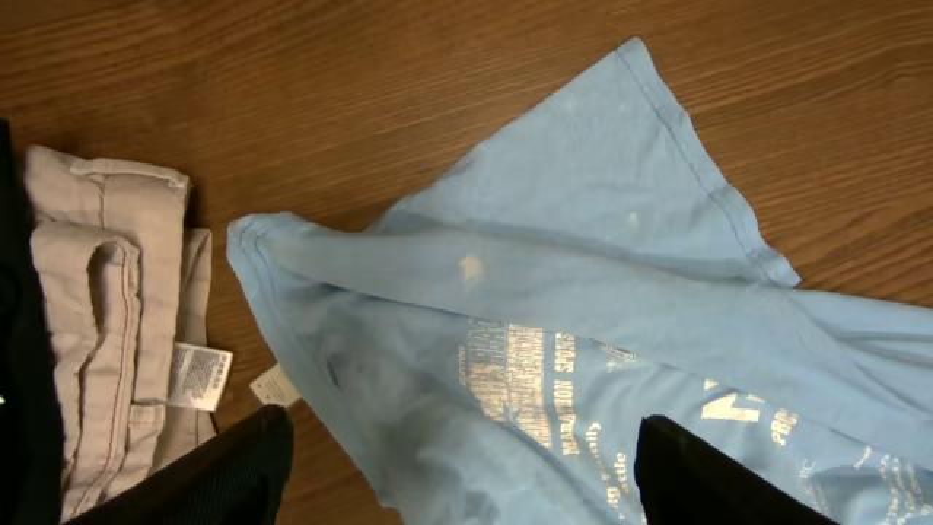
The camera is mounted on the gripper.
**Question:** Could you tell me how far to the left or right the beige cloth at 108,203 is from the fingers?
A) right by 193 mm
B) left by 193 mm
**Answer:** B

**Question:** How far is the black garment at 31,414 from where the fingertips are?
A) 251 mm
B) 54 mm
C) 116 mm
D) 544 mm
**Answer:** A

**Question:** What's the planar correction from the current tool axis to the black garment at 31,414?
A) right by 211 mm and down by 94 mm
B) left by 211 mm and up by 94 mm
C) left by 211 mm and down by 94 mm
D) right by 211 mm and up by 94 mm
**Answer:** C

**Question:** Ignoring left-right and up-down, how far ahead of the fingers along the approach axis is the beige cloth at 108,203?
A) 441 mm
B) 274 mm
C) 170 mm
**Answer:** C

